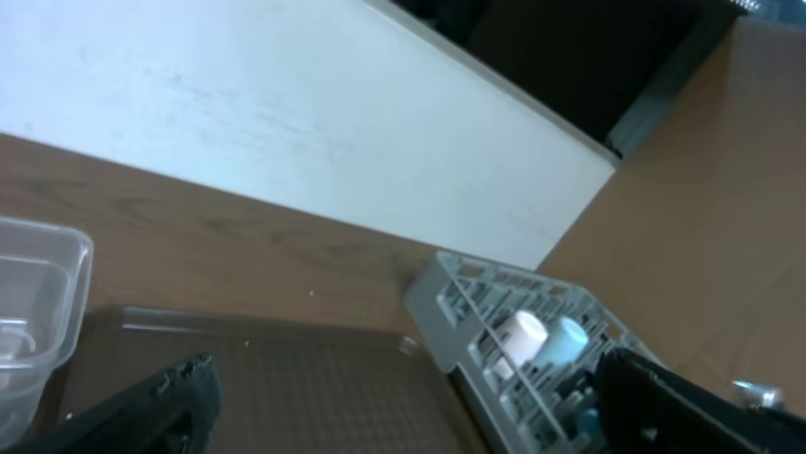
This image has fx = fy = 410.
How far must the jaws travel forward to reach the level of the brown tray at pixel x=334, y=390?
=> 25.4 cm.
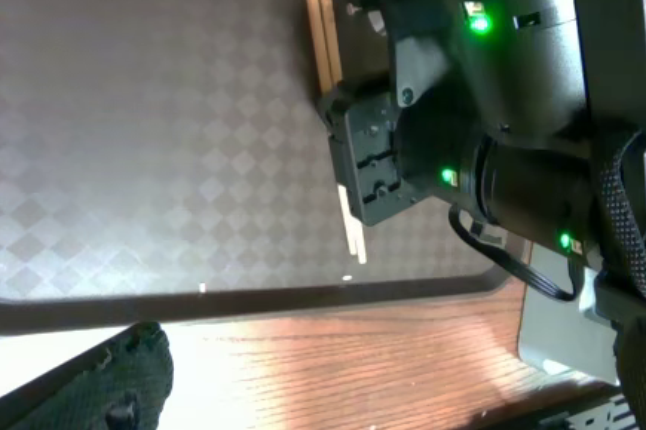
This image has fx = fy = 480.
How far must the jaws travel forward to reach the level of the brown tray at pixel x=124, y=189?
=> 16.3 cm.
